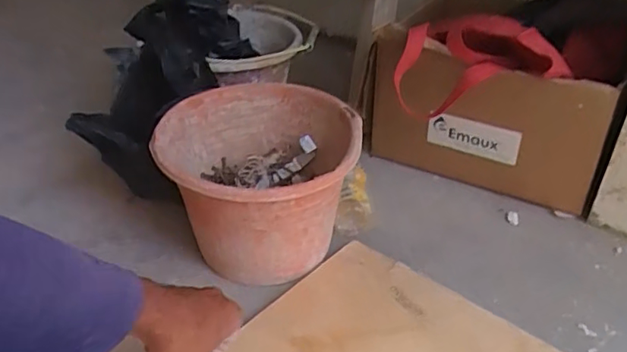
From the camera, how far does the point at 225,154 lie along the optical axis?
880 millimetres

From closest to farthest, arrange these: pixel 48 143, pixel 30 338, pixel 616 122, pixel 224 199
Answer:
pixel 30 338
pixel 224 199
pixel 616 122
pixel 48 143

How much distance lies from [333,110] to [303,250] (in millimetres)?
201

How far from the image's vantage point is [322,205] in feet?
2.355

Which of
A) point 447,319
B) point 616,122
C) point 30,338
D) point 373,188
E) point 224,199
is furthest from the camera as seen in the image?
point 373,188

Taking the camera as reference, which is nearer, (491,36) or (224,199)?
(224,199)

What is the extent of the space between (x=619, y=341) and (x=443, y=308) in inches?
8.42

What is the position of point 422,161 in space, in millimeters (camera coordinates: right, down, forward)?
(189, -26, 1006)

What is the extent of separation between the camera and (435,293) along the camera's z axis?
2.539ft

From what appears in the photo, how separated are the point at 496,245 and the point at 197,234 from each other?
17.34 inches

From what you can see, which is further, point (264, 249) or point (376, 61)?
point (376, 61)

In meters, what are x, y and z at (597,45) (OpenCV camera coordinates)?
(0.491, -0.225, 1.003)

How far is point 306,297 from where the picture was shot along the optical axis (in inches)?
29.54

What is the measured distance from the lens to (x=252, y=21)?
3.688 ft

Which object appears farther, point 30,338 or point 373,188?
point 373,188

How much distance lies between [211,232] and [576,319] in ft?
1.562

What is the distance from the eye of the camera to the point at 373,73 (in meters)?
1.001

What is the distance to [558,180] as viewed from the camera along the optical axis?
2.951ft

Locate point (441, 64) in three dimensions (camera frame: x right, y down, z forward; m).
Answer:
(0.193, -0.168, 0.877)

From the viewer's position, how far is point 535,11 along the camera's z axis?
99.6cm

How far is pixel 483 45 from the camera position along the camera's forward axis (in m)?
0.838

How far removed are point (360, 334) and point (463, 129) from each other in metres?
0.395

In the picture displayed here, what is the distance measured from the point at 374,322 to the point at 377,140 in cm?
41.2
